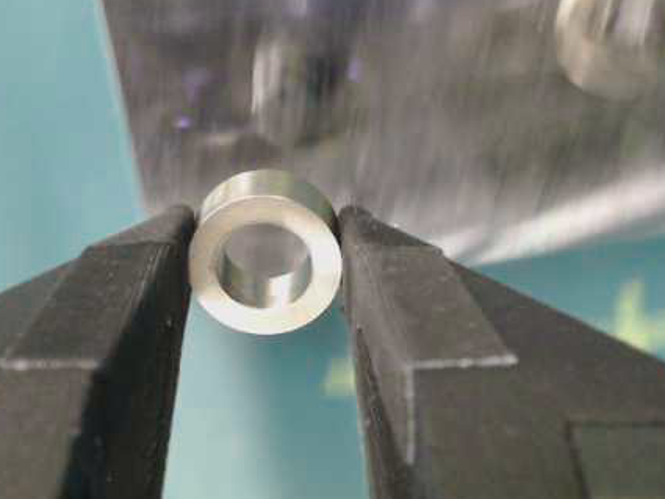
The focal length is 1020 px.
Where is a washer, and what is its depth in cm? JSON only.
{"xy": [255, 207], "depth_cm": 15.6}
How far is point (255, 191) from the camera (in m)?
0.157
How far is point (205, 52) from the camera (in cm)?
24.3
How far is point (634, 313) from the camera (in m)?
0.273
